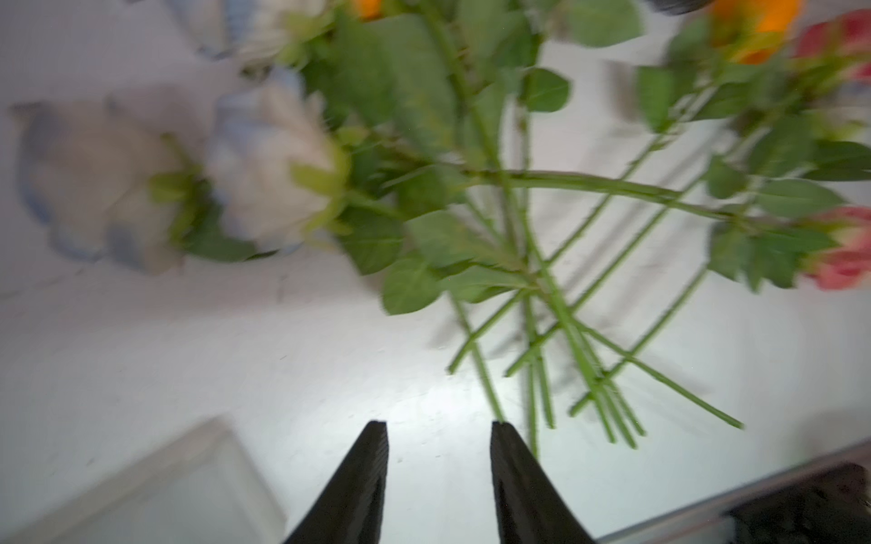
lateral delta fingertips to the white rose at column 276, row 167
Round it. Tell me briefly.

Should be 7 centimetres left.

State the lateral offset of the orange rose at column 751, row 23 with respect to the gripper tips. Round it. Tell me briefly.

Looks like 26 centimetres right.

Robot, how far forward along the approach axis is the orange rose at column 751, row 23 from your fingertips? Round it. Tell me briefly.

Roughly 25 centimetres ahead of the tips.

How far forward is the white rose at column 276, row 167, measured from the fingertips along where the gripper points? Round it. Tell me briefly.

Still 7 centimetres.

